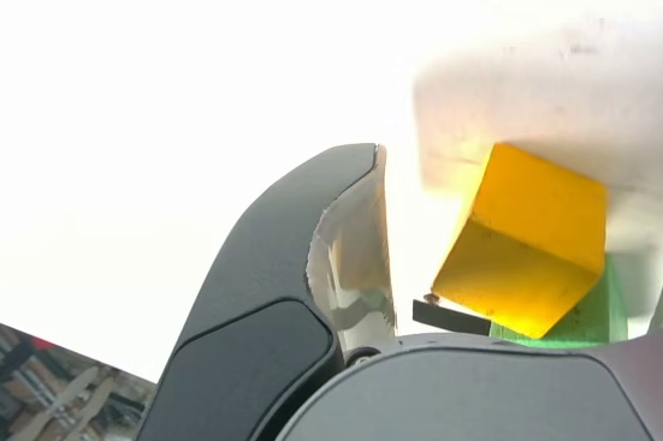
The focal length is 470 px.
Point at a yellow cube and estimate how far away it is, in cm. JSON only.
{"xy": [525, 257], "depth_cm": 13.3}
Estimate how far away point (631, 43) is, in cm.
12.4
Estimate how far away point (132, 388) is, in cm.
340.5
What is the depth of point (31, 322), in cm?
54.5
